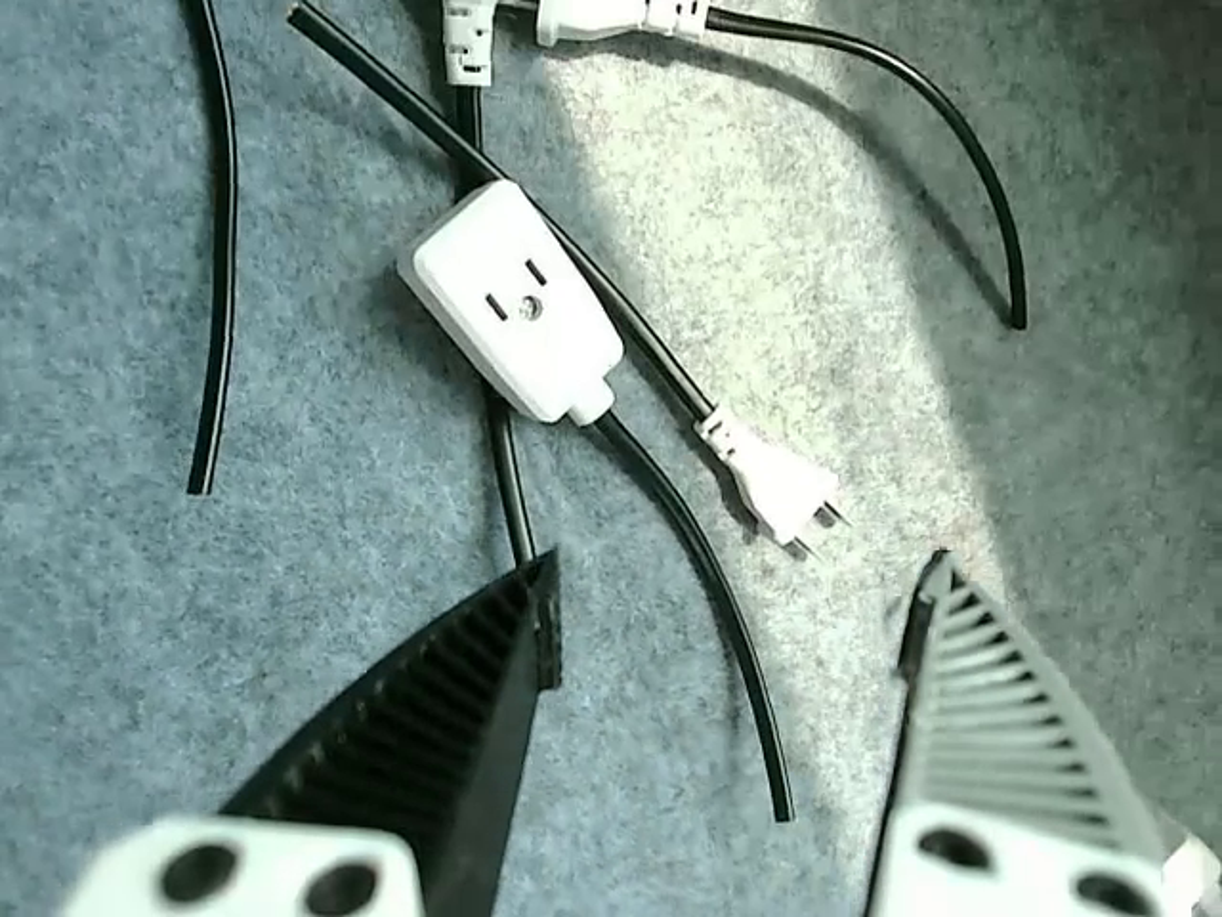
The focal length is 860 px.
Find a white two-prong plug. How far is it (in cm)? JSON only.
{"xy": [783, 493], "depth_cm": 22.5}
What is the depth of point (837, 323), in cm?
23.0
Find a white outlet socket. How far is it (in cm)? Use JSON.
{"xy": [514, 302], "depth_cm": 18.8}
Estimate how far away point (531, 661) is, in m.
0.117
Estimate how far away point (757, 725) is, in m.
0.235
